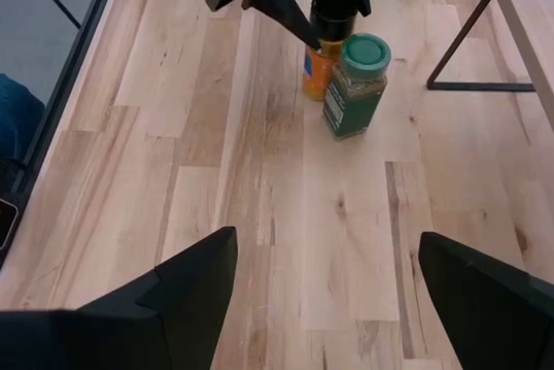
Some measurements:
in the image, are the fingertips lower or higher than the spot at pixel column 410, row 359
higher
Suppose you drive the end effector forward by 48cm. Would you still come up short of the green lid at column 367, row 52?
no
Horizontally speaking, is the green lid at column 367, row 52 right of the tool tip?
yes
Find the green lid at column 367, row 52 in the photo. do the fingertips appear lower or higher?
lower
